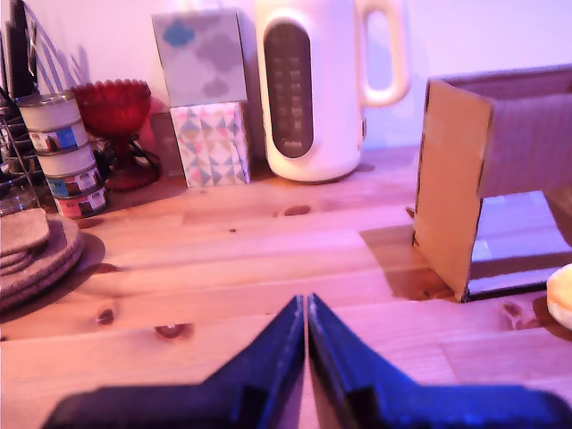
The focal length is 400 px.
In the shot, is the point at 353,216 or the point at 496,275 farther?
the point at 353,216

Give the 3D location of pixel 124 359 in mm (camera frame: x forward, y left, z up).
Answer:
(333, 135, -116)

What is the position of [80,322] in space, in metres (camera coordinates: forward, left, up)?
(0.377, 0.193, -0.097)

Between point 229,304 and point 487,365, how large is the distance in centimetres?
21.9

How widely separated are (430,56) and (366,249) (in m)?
0.40

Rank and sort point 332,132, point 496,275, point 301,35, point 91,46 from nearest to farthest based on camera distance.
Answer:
point 496,275, point 301,35, point 332,132, point 91,46

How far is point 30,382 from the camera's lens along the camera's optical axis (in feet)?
1.05

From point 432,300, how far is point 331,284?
9.2 centimetres

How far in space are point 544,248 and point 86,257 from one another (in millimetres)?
486

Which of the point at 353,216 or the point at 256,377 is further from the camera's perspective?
the point at 353,216

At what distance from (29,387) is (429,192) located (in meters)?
0.38

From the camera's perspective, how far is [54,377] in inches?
12.68

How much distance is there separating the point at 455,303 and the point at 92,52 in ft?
2.09

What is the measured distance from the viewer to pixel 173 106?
0.60 metres

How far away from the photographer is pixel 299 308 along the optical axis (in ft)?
0.38

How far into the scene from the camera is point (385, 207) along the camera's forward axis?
1.681ft

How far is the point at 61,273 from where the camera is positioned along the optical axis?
428mm

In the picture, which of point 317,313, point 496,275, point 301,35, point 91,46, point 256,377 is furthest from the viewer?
point 91,46

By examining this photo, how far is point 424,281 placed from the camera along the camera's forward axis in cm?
37.7

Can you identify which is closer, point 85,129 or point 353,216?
point 353,216

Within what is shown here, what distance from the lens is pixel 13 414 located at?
0.29 m

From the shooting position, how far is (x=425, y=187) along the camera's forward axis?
1.311 ft

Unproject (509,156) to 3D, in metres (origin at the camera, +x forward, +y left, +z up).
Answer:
(0.300, -0.163, 0.045)
